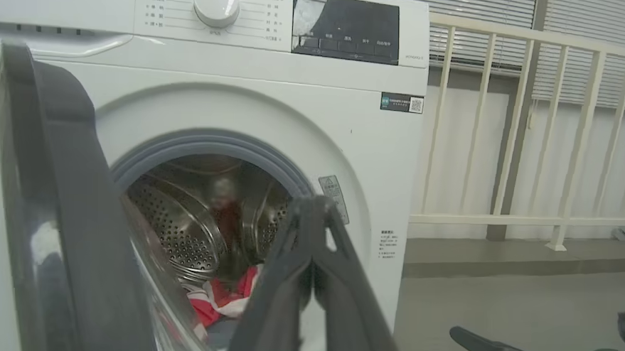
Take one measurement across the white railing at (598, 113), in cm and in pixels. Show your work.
Physical size ≈ 88.3 cm
Edges: (580, 225), (610, 44)
Apparent size = √((610 - 580)² + (225 - 44)²) = 183 px
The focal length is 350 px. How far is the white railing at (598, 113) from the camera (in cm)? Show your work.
Depth = focal length × physical size / apparent size = 350 × 88.3 / 183 = 168.9 cm
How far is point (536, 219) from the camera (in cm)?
172.3
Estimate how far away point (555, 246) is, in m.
1.750
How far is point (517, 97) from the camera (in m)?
1.595
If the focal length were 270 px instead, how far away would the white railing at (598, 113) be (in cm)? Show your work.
Depth = focal length × physical size / apparent size = 270 × 88.3 / 183 = 130.3 cm
